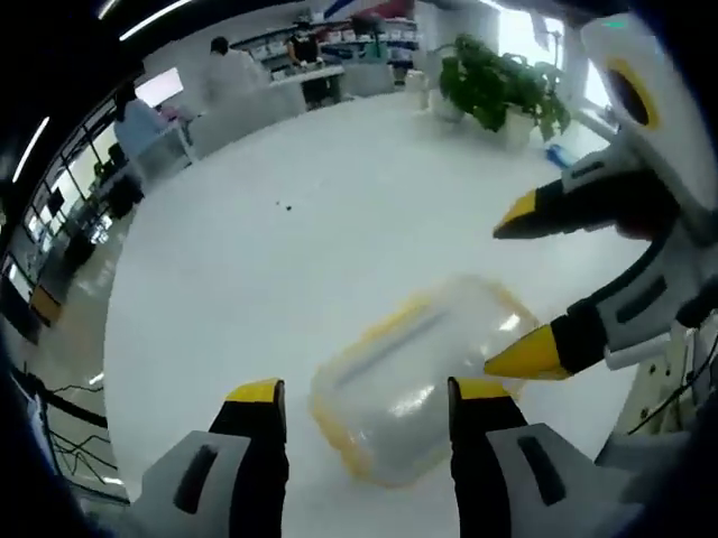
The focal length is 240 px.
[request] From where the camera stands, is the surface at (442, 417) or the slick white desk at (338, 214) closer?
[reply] surface at (442, 417)
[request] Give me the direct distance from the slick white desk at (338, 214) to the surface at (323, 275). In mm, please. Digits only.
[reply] 120
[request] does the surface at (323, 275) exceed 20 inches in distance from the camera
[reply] no
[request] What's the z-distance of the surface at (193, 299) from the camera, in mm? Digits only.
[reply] 302
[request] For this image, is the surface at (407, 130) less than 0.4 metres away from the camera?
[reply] no
